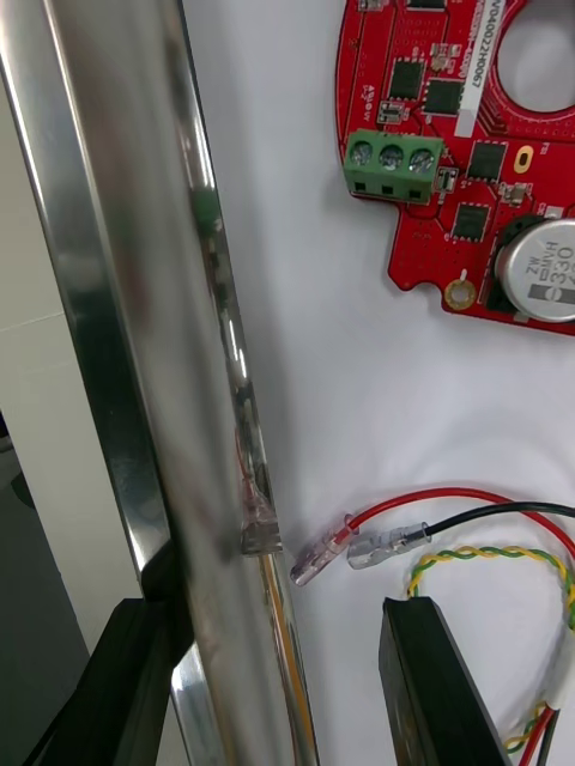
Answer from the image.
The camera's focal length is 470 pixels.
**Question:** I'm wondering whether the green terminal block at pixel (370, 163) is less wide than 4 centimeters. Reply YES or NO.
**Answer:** YES

